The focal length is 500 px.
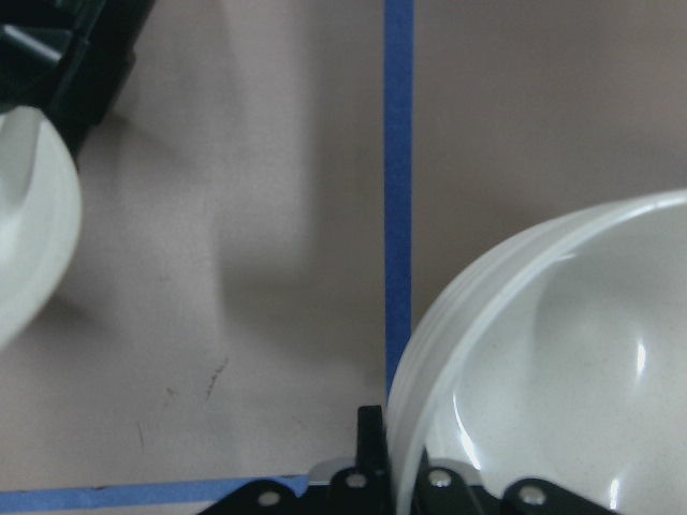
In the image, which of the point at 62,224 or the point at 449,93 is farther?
the point at 449,93

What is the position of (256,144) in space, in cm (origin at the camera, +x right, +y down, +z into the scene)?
(-3.1, -3.9, 16.9)

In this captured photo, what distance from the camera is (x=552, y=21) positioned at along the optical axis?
0.17 m

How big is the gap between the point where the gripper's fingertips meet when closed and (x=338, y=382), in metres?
0.04

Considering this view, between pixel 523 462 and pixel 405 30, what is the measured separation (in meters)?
0.17

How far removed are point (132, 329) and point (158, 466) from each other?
57 mm

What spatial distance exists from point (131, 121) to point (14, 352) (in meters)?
0.09

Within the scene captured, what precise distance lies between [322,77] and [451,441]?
0.14m

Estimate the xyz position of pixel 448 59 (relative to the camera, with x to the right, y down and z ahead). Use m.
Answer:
(0.034, -0.068, 0.168)

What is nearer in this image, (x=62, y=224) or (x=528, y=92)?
(x=62, y=224)

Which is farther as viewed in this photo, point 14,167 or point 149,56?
point 149,56

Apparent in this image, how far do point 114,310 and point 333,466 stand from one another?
0.10 m

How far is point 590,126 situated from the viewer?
17.8 centimetres

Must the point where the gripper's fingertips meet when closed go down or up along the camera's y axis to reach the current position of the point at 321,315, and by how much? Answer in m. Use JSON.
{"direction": "up", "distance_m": 0.036}

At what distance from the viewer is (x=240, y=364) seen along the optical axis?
0.612 ft

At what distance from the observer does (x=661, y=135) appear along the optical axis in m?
0.18

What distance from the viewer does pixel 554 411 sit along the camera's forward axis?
194 millimetres

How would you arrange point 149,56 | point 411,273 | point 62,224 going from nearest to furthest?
point 62,224 → point 149,56 → point 411,273

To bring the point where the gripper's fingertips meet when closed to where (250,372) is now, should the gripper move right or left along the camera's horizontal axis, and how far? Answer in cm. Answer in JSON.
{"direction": "left", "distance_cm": 4.9}

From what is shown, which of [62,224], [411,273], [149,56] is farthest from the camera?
[411,273]

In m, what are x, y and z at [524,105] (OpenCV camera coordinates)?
(0.062, -0.054, 0.174)

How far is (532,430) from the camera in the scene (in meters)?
0.19

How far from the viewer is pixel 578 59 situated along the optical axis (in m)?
0.17

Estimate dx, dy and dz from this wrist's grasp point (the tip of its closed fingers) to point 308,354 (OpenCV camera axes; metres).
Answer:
(-0.027, -0.022, 0.028)

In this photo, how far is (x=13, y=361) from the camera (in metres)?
0.18

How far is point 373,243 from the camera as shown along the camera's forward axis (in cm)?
18.0

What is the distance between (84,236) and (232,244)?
50mm
